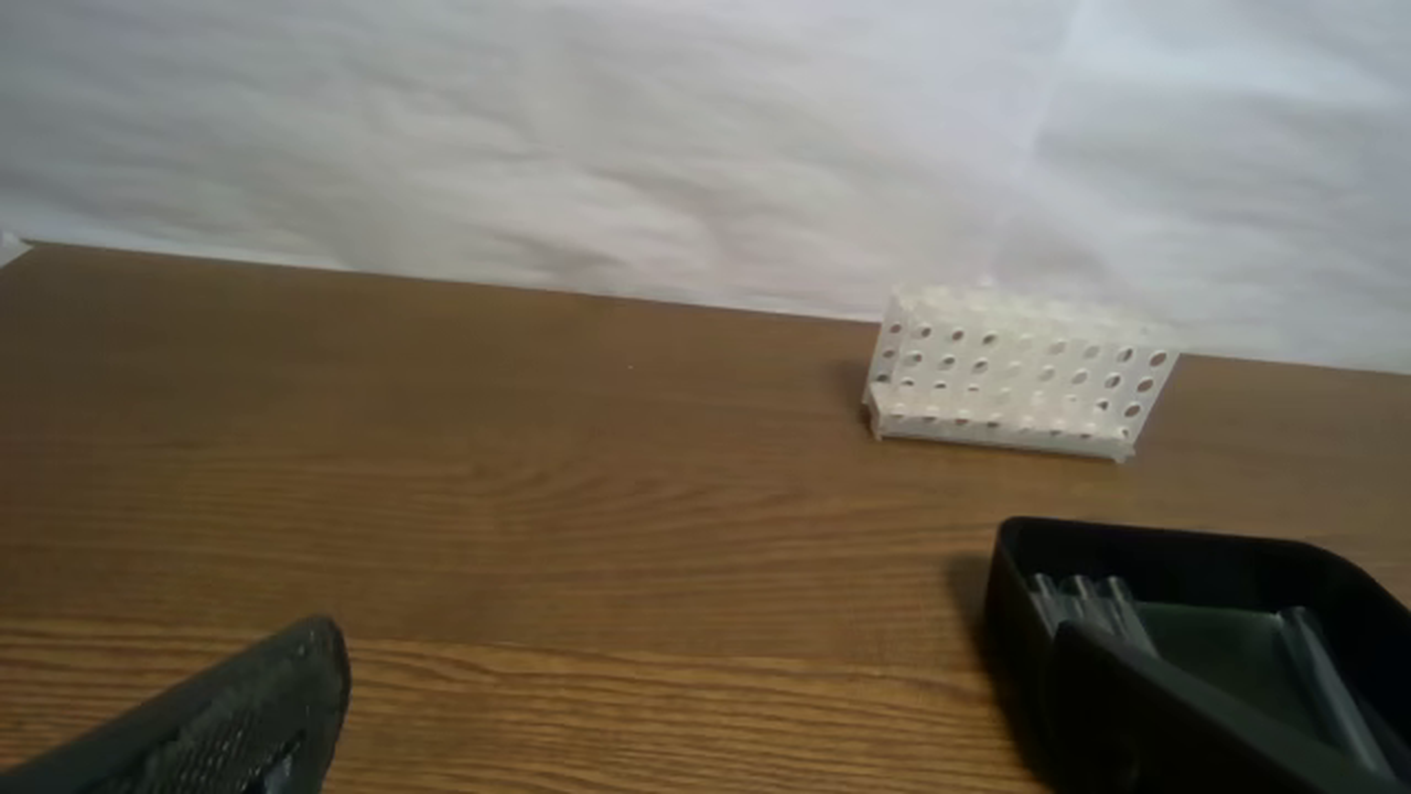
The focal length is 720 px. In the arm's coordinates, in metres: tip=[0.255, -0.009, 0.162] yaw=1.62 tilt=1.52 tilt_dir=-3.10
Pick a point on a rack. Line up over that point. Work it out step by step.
Rack: at (1017, 373)
Spot straight below the gripper: below the picture
Offset right in the picture ≈ 0.214 m
Offset up in the picture ≈ 0.349 m
Picture right, in the arm's axes = (cos(yaw), sin(yaw)) = (cos(1.62), sin(1.62)) = (-0.049, 0.999)
Picture up, in the arm's axes = (-sin(yaw), cos(yaw)) = (-0.999, -0.049)
Move = offset right × picture right + offset up × picture up = 0.214 × (-0.049, 0.999) + 0.349 × (-0.999, -0.049) = (-0.359, 0.197) m
New position = tip + move = (0.255, -0.009) + (-0.359, 0.197) = (-0.104, 0.188) m
Distance to move = √((-0.359)² + 0.197²) = 0.409 m
Lined up before moving (within 0.02 m)? 0.409 ≥ 0.02, so no
